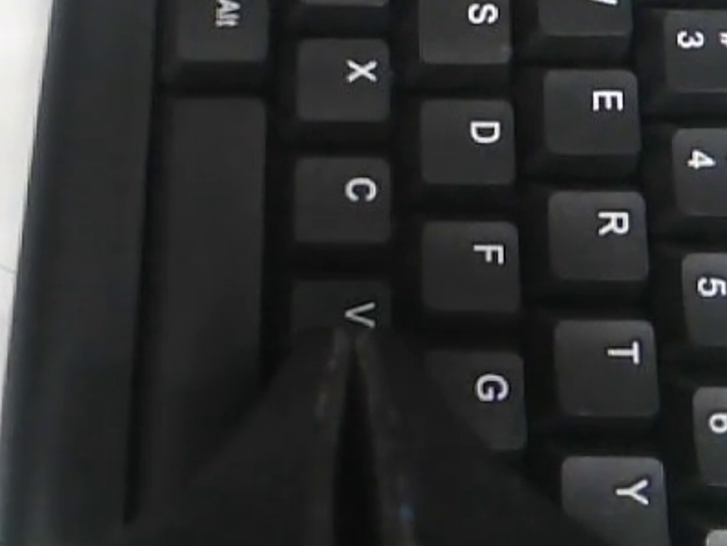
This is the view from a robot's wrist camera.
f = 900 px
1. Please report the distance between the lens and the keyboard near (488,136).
Looks like 13.4 cm.
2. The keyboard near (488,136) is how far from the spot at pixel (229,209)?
~4.0 cm
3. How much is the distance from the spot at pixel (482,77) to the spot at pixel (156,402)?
About 6.8 cm.
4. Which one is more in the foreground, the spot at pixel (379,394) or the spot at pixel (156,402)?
Should be the spot at pixel (379,394).
